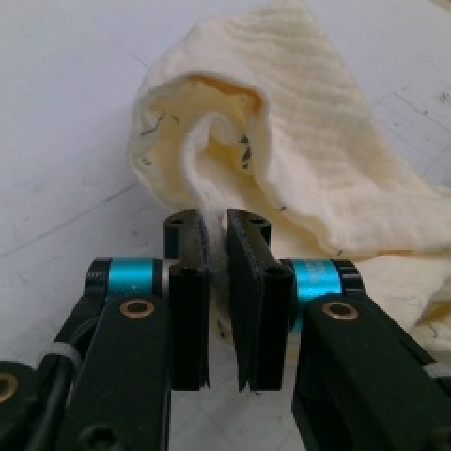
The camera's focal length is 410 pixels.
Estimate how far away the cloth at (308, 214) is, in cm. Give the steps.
True size: about 13.0 cm
Opposite edges: (161, 60), (441, 354)
Size in pixels = sqrt((441 - 161)^2 + (354 - 60)^2) = 406 px
Depth = focal length * true size / size in pixels = 410 * 13.0 / 406 = 13.1 cm
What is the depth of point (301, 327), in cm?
7.9
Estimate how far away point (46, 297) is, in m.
0.14
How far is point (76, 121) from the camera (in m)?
0.19
